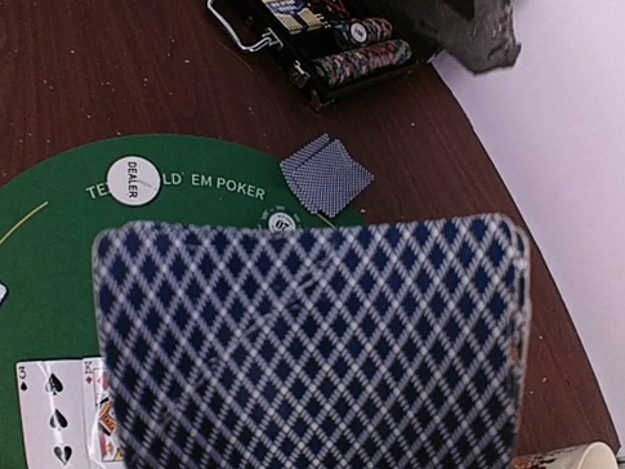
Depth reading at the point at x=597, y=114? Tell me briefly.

Around 48.5cm.

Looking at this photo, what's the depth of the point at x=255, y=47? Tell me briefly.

Approximately 46.7cm.

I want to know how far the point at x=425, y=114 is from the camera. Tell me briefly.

Roughly 59.5cm from the viewpoint.

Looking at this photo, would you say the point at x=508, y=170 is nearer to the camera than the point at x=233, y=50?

no

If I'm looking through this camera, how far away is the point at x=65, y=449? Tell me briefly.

It's roughly 24.6cm from the lens.

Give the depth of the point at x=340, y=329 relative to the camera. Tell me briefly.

I'd say 5.4cm.

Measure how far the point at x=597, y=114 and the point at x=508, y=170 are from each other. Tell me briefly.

~16.9cm

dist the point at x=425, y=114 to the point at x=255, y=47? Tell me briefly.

Somewhere around 26.5cm.

